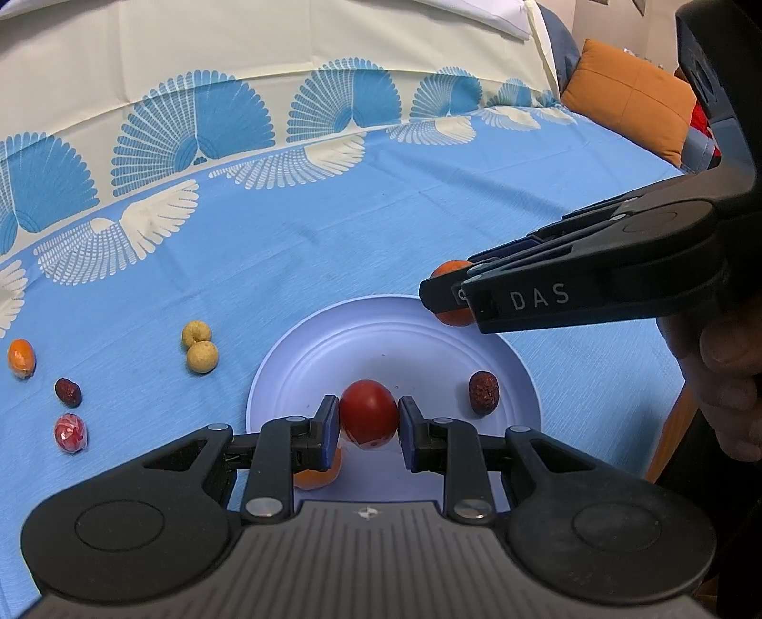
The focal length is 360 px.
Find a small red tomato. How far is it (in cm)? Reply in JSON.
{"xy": [369, 415], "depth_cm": 14.1}
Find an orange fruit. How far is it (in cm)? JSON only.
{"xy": [308, 480], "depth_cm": 18.1}
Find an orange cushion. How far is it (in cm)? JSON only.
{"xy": [620, 91], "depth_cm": 86.3}
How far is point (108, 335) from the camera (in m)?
0.29
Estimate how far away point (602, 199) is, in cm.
51.4
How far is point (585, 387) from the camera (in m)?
0.26
